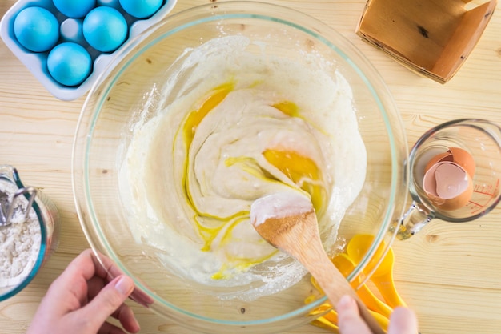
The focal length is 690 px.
**If I'm looking through this camera, how far away is the cracked eggshell at (447,185) in cm? Number only.**
63.9

**If I'm looking through this camera, how far away is the blue dyed egg at (36,29) in cm? Number only.**
61.5

**If I'm looking through this camera, how far away is the surface at (466,22) in cm? Number only.**
63.6

**If I'm looking through this camera, how far away is the surface at (216,177) in cm? Number only.**
65.0

**If I'm looking through this camera, how far away is the surface at (429,237) in cm? Number only.**
65.7

**If I'm looking through this camera, how far away is the surface at (492,155) in cm? Number only.**
63.9

